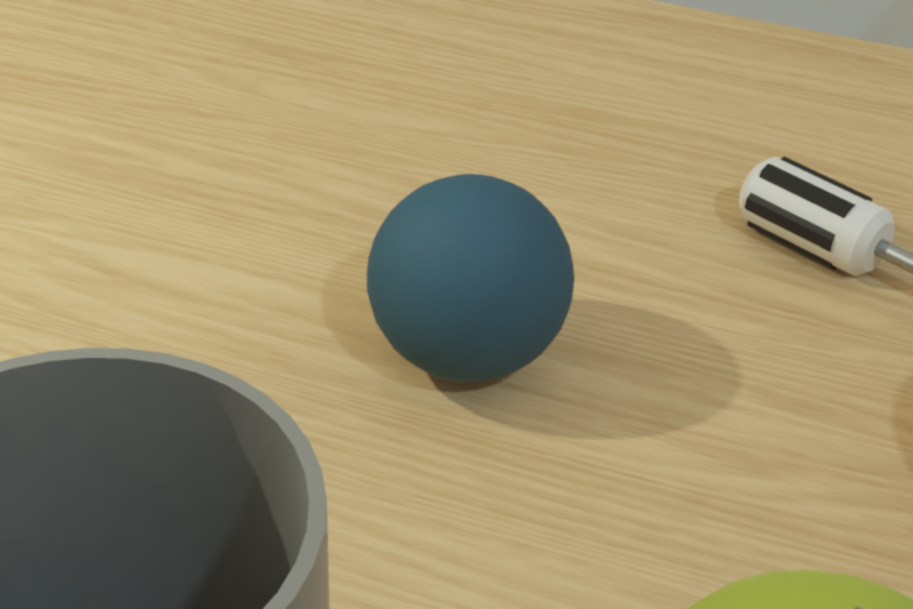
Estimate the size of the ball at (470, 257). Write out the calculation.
Real size ≈ 5.7 cm
Opposite edges: (470, 174), (470, 382)
Apparent size = 382 − 174 = 208 px
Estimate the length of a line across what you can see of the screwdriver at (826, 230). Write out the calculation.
Real size ≈ 2.5 cm
Opposite edges: (813, 258), (848, 186)
Apparent size = √((848 − 813)² + (258 − 186)²) = 80 px
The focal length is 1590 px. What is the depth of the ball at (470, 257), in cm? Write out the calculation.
Distance from the camera = focal length × real size ÷ apparent size = 1590 × 5.7 ÷ 208 = 43.6 cm
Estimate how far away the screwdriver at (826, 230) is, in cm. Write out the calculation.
Distance from the camera = focal length × real size ÷ apparent size = 1590 × 2.5 ÷ 80 = 49.7 cm
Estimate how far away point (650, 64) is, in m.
0.607
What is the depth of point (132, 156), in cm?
54.4
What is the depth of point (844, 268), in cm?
49.5
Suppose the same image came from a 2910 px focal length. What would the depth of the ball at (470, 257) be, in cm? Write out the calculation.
Distance from the camera = focal length × real size ÷ apparent size = 2910 × 5.7 ÷ 208 = 79.7 cm
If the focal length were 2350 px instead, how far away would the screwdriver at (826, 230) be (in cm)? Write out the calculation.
Distance from the camera = focal length × real size ÷ apparent size = 2350 × 2.5 ÷ 80 = 73.4 cm
